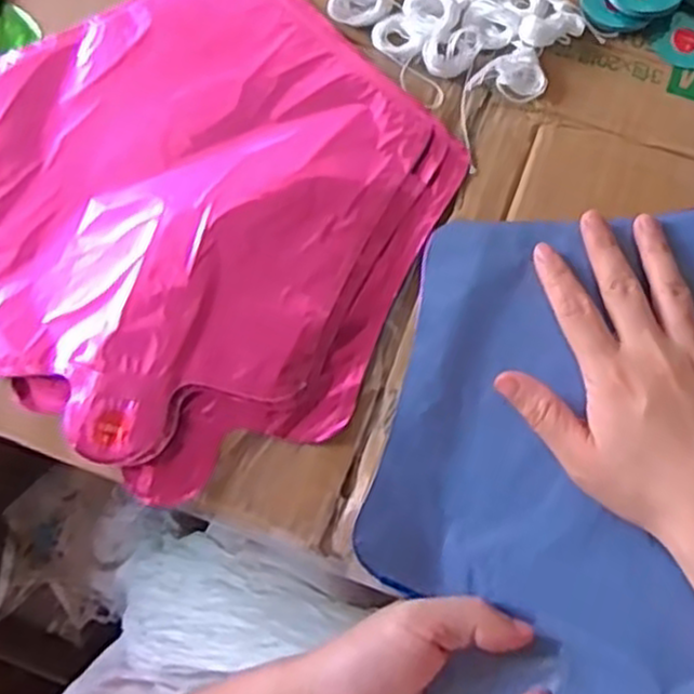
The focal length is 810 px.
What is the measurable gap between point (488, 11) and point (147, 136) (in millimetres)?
192

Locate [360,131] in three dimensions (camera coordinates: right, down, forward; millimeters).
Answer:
(7, -113, 409)

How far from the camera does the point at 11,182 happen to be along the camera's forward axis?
433 mm

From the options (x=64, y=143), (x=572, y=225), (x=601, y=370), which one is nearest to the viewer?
(x=601, y=370)

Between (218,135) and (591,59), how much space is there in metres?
0.204

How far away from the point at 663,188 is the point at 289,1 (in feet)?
0.750

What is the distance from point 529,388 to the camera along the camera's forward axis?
14.58 inches

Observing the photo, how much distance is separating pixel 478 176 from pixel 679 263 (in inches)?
4.36

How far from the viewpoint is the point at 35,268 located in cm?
42.6

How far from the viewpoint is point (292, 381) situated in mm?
399

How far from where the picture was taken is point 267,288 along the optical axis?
40.2cm

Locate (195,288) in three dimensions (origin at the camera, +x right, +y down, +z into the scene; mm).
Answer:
(-71, -32, 405)

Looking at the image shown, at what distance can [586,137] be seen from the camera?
403mm

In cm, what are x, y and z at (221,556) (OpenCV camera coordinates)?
(-7.5, 12.6, 55.8)

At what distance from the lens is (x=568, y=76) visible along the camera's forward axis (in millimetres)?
405

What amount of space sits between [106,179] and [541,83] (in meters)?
0.231

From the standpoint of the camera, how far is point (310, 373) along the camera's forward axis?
40.2 cm

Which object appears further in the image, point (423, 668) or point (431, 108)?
point (431, 108)

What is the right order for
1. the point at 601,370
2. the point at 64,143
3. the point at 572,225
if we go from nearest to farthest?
1. the point at 601,370
2. the point at 572,225
3. the point at 64,143

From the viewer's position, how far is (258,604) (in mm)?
532

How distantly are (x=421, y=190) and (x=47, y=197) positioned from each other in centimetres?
19.1

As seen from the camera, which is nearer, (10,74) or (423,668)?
(423,668)

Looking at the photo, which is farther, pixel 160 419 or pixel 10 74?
pixel 10 74
